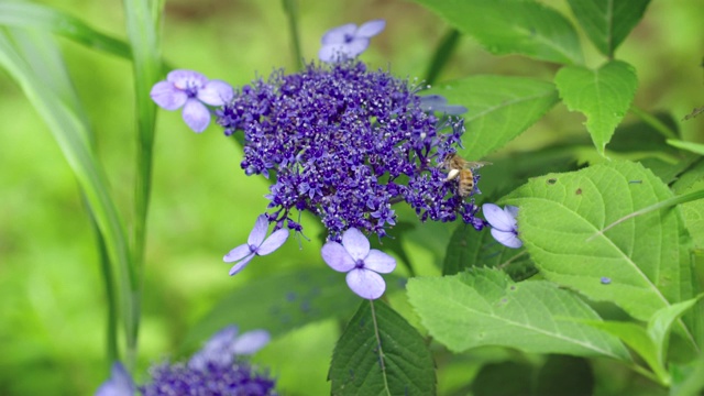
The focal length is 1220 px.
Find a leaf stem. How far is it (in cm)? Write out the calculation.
Pixel: (653, 122)
Opposite edges: (630, 107), (678, 138)
Apparent size = √((678 - 630)² + (138 - 107)²) = 57 px
True size ≈ 2.0 cm
Distance = focal length · true size / apparent size = 1220 · 2.0 / 57 = 42.8 cm
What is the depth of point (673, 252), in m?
0.330
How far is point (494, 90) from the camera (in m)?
0.401
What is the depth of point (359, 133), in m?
0.346
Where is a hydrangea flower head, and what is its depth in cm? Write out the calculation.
Pixel: (347, 147)
Opposite edges: (219, 110), (476, 207)
Apparent size = √((476 - 219)² + (207 - 110)²) = 275 px
True size ≈ 7.9 cm
Distance = focal length · true size / apparent size = 1220 · 7.9 / 275 = 35.0 cm
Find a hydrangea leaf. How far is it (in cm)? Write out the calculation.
Pixel: (508, 315)
Opposite edges: (409, 295), (623, 345)
Apparent size = √((623 - 409)² + (345 - 295)²) = 220 px
True size ≈ 5.8 cm
Distance = focal length · true size / apparent size = 1220 · 5.8 / 220 = 32.2 cm
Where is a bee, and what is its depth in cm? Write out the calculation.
Pixel: (461, 173)
Opposite edges: (451, 154), (472, 190)
Apparent size = √((472 - 451)² + (190 - 154)²) = 42 px
True size ≈ 1.2 cm
Distance = focal length · true size / apparent size = 1220 · 1.2 / 42 = 34.9 cm
